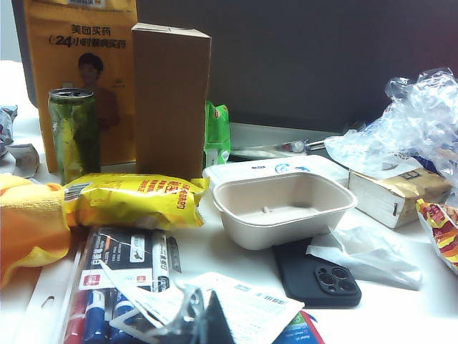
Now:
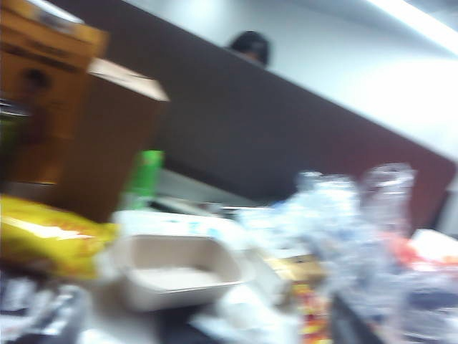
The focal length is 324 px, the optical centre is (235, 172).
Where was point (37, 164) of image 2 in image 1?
[119, 146]
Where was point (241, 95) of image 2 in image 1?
[293, 18]
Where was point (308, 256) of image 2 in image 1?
[418, 171]
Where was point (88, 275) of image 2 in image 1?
[193, 224]
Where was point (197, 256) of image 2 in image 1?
[293, 194]
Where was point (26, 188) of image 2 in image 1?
[117, 171]
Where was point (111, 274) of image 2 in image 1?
[215, 226]
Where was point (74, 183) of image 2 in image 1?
[155, 147]
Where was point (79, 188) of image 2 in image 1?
[161, 151]
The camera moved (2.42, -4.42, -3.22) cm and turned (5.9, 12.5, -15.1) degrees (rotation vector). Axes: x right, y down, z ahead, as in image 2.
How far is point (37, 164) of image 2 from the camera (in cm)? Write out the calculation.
In image 1: (119, 146)
Lens distortion: small
Corrected for the turn = (119, 146) rotated by (-5.9, -12.5, 15.1) degrees = (41, 136)
Shift in y = 136 − 164 = -28 px
Pixels from centre = 136 − 172 = -36 px
Depth = (focal length × move down − pixels from centre × move ahead) / shift = (324 × (-4.42) − (-36) × (-3.22)) / (-28) = (-1432.08 − 115.92) / (-28) = -1548 / (-28) = 55.3 cm
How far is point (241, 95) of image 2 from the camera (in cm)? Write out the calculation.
In image 1: (293, 18)
Lens distortion: small
Corrected for the turn = (293, 18) rotated by (-5.9, -12.5, 15.1) degrees = (253, 70)
Shift in y = 70 − 95 = -25 px
Pixels from centre = 70 − 172 = -102 px
Depth = (focal length × move down − pixels from centre × move ahead) / shift = (324 × (-4.42) − (-102) × (-3.22)) / (-25) = (-1432.08 − 328.44) / (-25) = -1760.52 / (-25) = 70.4 cm
